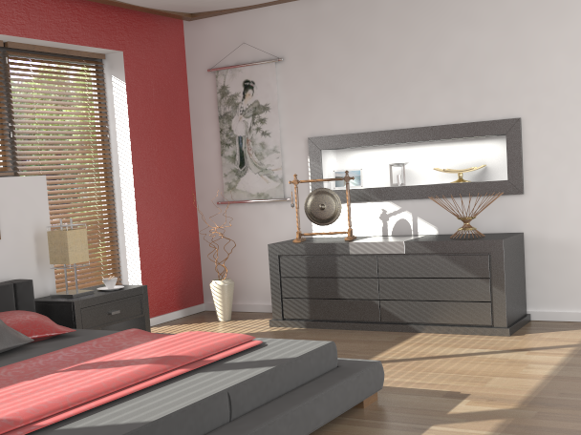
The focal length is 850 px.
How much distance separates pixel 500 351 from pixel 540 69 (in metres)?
1.96

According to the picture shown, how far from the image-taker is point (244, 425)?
3070 millimetres

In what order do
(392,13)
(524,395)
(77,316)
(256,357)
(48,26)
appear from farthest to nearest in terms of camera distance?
(392,13) > (48,26) > (77,316) > (524,395) > (256,357)

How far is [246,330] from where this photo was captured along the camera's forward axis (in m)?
6.07

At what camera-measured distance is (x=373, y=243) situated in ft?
18.8

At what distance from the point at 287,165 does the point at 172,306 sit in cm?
146

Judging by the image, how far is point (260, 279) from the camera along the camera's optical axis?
6856 millimetres

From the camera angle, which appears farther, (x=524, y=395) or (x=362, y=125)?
(x=362, y=125)

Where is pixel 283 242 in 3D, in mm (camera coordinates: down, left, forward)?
(186, 54, 6188)

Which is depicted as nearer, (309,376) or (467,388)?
(309,376)

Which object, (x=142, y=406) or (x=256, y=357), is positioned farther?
(x=256, y=357)

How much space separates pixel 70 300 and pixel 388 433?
2.39 meters

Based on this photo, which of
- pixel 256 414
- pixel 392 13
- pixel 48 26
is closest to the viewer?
pixel 256 414

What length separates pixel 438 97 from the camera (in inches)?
237

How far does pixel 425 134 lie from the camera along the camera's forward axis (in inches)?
239

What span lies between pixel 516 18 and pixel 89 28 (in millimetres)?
2938

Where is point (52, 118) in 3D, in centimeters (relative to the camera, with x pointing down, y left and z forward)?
(-69, 167, 591)

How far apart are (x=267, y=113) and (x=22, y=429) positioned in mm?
4346

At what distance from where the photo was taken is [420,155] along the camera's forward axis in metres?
6.39

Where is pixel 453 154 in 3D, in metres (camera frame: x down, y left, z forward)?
(-0.46, -1.18, 6.27)

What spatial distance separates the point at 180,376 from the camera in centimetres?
339

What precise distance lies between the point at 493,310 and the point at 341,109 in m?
1.95

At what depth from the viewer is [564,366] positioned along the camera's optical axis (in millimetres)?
4458
